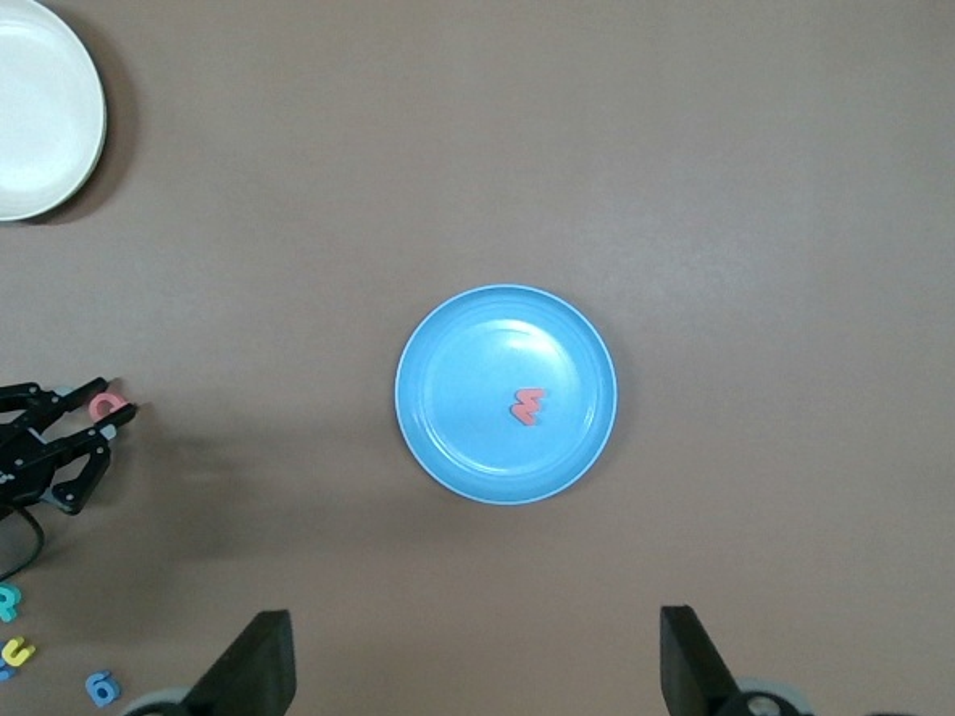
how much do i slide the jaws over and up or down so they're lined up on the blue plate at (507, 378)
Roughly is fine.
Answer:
right: 0 in; up: 1 in
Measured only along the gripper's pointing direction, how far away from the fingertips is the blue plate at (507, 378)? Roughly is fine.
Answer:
~16 in
